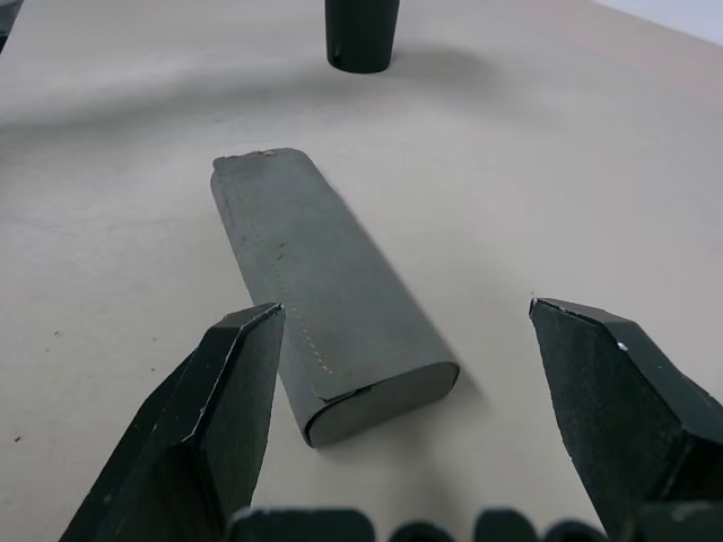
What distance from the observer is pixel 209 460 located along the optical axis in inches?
2.43

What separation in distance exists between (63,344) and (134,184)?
10.8 cm

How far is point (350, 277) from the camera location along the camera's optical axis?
6.45 inches

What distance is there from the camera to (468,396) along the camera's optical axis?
0.16 meters

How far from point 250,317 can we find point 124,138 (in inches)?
9.69

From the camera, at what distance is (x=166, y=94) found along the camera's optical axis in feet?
1.04

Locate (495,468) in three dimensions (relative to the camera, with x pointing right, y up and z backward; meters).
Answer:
(0.044, -0.063, -0.141)

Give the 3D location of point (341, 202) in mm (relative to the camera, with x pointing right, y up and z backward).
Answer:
(-6, 31, -202)

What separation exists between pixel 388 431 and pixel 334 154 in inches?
7.03

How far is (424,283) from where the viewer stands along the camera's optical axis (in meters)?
0.20

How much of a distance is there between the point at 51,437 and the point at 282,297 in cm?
8.7

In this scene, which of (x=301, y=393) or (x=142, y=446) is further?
(x=301, y=393)

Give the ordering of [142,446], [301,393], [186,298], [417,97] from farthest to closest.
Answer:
[417,97], [186,298], [301,393], [142,446]

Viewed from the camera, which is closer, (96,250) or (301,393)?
(301,393)

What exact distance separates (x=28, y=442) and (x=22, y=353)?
39 mm

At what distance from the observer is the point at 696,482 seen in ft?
0.20

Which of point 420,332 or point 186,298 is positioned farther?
point 186,298

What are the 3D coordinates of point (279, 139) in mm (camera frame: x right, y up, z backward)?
(-48, 83, -281)

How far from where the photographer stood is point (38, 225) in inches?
8.53

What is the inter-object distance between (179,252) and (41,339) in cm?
6.5

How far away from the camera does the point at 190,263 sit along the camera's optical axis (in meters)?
0.21

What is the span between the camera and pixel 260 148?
273 mm

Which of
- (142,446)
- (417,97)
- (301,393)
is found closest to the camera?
(142,446)
